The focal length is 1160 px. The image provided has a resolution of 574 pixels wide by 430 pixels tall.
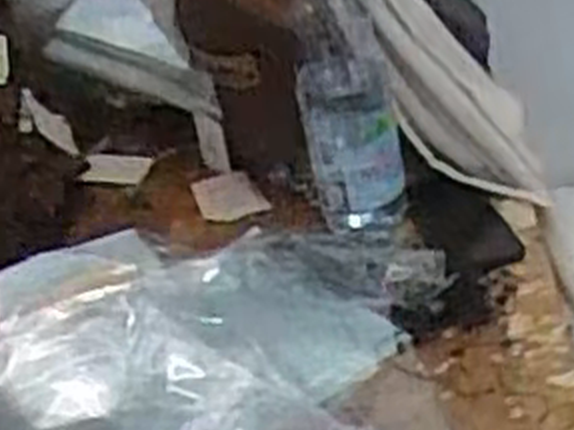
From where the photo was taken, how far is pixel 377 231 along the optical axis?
3.622 ft

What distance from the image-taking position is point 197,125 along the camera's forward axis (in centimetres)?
125.2

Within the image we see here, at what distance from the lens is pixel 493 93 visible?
1231 millimetres

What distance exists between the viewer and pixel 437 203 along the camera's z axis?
44.22 inches

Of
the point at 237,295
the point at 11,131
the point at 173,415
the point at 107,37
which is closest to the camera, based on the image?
the point at 173,415

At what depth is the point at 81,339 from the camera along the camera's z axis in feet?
3.222

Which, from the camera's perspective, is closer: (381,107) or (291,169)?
(381,107)

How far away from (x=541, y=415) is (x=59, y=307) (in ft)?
1.380

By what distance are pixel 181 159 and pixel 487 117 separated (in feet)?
1.088

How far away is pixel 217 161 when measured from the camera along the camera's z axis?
1230mm

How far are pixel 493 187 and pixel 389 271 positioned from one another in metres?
0.252

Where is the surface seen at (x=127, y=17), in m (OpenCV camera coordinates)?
(-0.169, -0.210, 1.251)

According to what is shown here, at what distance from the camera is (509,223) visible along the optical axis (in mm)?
1165

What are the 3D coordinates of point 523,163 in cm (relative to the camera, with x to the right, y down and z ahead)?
(24.8, -5.5, 120.6)

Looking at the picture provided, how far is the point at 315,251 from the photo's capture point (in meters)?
0.977

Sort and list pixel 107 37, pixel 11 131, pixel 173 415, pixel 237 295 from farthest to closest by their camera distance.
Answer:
pixel 107 37 > pixel 11 131 > pixel 237 295 > pixel 173 415

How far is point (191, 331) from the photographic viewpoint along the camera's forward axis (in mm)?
975

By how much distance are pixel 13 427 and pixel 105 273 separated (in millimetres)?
182

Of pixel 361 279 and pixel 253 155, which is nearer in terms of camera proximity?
pixel 361 279

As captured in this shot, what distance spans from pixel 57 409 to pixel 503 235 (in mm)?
477

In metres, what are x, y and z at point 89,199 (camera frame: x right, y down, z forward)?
(-0.200, -0.016, 1.192)

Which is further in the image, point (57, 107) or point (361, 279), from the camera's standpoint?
point (57, 107)

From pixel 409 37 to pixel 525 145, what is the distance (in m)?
0.196
